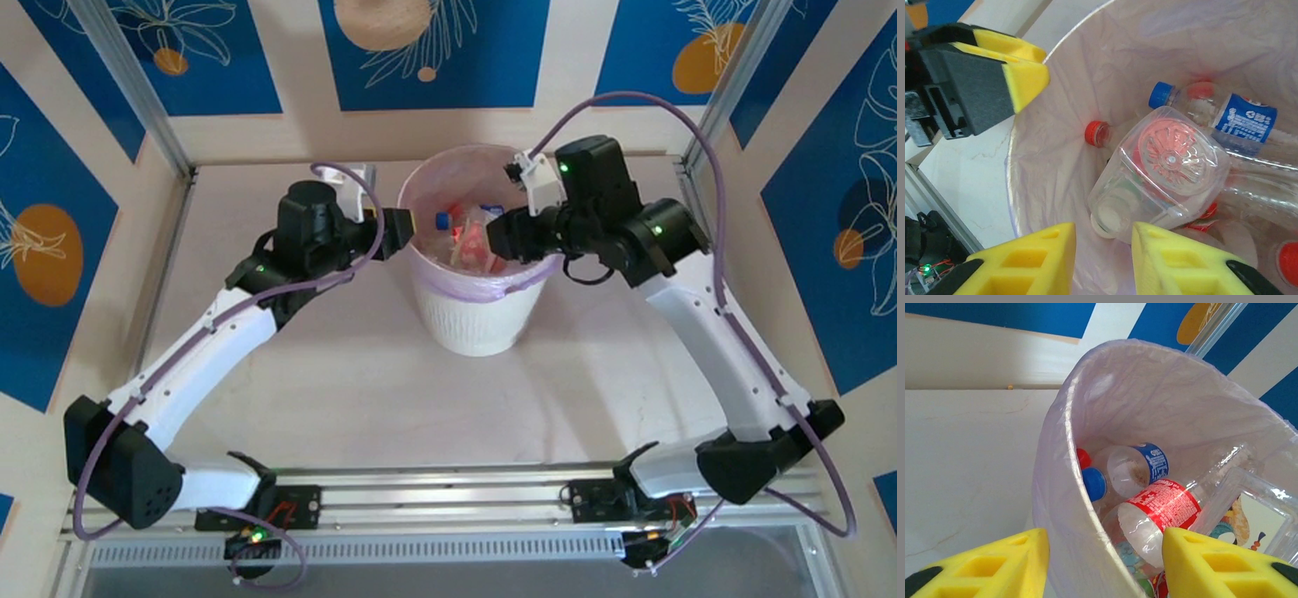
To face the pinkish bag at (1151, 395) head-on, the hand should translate 5 cm to the right and 1 cm up.
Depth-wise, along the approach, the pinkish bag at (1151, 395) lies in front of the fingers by 20 cm.
